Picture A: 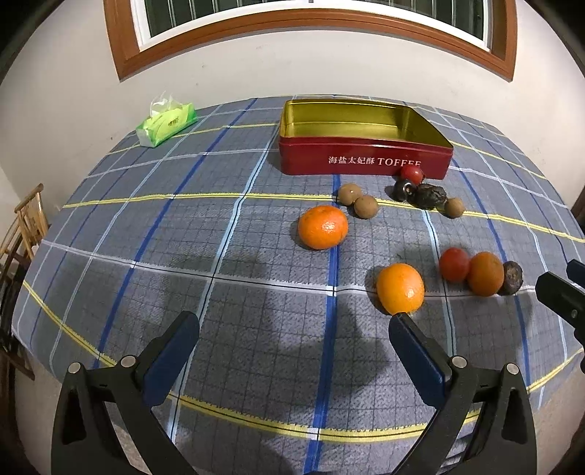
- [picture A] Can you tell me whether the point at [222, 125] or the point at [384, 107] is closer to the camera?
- The point at [384, 107].
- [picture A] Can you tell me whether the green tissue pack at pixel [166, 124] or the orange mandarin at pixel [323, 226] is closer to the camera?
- The orange mandarin.
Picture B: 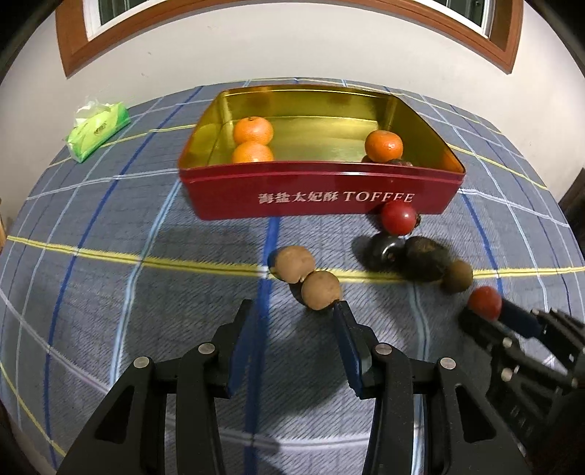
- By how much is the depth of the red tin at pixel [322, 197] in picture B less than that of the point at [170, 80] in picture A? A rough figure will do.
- 39 cm.
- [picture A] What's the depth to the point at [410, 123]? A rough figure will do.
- 34 cm.
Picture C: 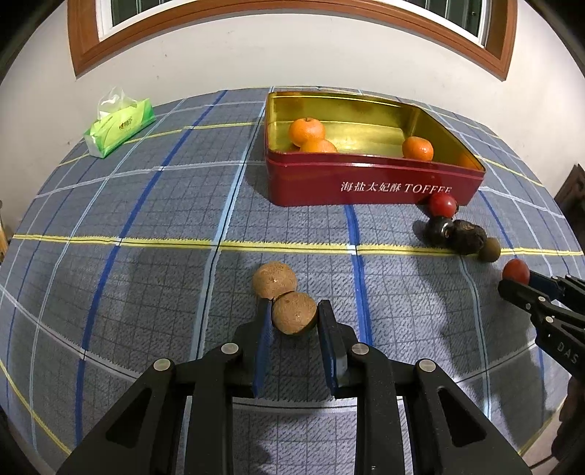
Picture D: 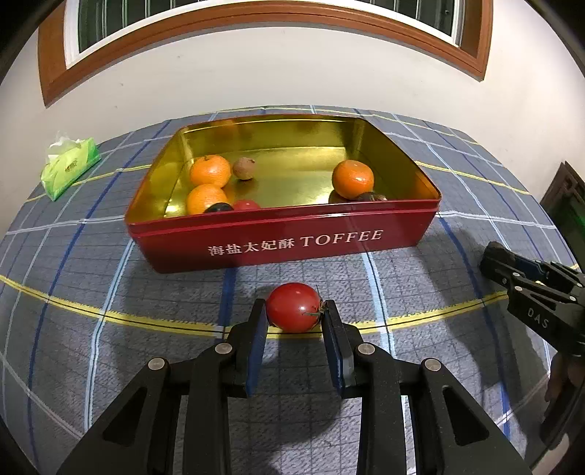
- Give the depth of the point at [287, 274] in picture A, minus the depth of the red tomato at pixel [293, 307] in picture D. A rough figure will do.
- 8 cm.
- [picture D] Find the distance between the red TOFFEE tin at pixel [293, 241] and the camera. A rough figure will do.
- 15 cm.
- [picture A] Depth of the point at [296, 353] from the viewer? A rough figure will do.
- 15 cm.
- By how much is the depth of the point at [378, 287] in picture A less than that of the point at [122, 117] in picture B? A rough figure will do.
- 13 cm.
